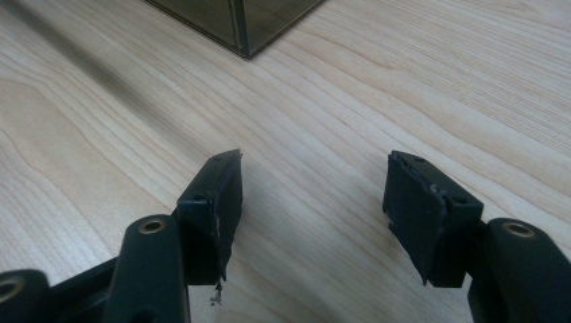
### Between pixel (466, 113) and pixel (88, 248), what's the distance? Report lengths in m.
Roughly 0.161 meters.

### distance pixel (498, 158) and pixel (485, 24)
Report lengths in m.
It's about 0.089 meters.

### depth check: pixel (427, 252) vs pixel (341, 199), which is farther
Looks like pixel (341, 199).

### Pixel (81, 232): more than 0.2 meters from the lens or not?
no

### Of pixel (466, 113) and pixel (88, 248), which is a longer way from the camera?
Pixel (466, 113) lies farther out.

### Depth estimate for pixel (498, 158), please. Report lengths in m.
Its depth is about 0.119 meters.

